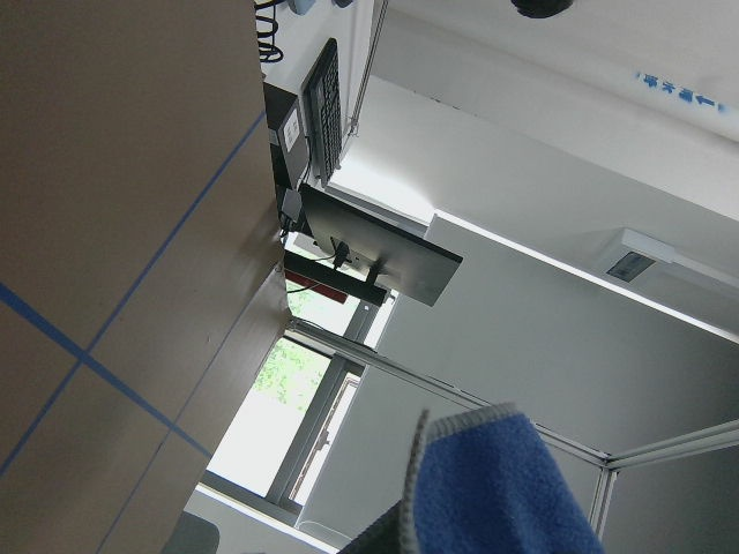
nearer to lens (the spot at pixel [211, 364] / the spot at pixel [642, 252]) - the spot at pixel [211, 364]
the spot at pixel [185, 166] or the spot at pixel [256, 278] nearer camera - the spot at pixel [185, 166]
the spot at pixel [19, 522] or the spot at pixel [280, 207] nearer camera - the spot at pixel [19, 522]
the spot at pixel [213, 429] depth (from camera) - 118.9 cm
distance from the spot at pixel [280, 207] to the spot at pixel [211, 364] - 36.7 cm
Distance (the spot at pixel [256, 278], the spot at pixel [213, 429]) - 38.9 cm
